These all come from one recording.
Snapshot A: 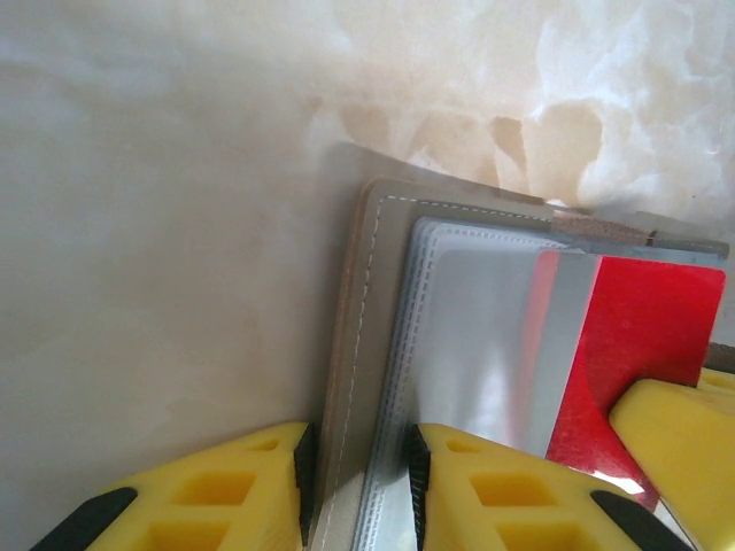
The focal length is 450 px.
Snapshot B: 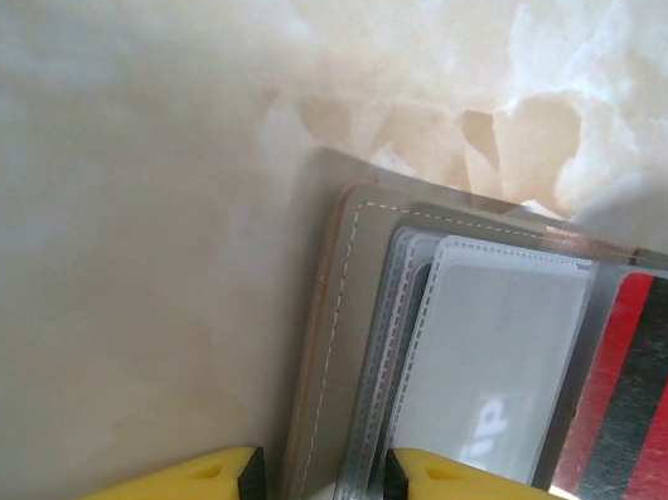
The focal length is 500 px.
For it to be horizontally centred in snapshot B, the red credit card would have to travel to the left.
